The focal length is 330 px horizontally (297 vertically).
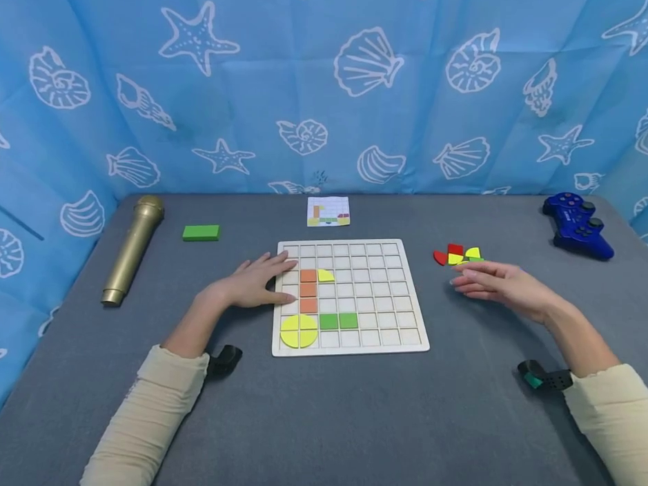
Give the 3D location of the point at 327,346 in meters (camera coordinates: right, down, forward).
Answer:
(0.005, 0.164, 0.466)

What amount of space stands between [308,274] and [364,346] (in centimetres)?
15.7

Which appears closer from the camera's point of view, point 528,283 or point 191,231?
point 528,283

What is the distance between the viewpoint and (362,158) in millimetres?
607

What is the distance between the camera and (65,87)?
500 millimetres

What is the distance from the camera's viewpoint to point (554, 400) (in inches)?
16.25

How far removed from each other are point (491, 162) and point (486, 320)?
0.327 metres

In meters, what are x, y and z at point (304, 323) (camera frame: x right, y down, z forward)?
(-0.029, 0.133, 0.489)

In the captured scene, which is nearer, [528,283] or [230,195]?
[528,283]

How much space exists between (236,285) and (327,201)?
0.297 meters

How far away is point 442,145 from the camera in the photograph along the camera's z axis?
22.84 inches

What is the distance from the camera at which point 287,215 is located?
2.122 ft

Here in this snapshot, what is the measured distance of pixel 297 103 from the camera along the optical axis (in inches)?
20.17

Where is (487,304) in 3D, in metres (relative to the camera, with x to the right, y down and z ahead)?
(0.252, 0.105, 0.502)

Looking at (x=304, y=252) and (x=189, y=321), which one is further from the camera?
(x=304, y=252)

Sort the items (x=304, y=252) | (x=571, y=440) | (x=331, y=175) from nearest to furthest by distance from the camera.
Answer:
(x=571, y=440) < (x=304, y=252) < (x=331, y=175)

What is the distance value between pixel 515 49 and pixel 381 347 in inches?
19.36

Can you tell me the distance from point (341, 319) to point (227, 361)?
170mm

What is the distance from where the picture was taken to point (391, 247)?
1.918ft

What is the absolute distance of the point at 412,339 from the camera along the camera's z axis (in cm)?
47.0

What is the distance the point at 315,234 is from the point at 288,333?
212mm

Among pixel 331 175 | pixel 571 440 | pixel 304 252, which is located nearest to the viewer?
pixel 571 440

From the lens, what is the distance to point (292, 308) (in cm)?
50.4
